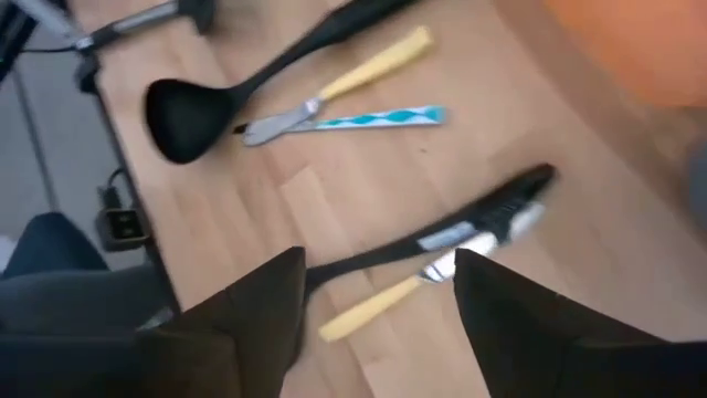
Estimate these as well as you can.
1. Tool tip moves 100 mm along its heading. Still short of the black ladle afterwards?
yes
2. Sideways distance, fingertips to the black ladle? Tell me briefly.
Looks like 178 mm to the left.
3. From the end effector's own viewpoint, up or down to point at the black ladle? Tell me briefly.
Direction: up.
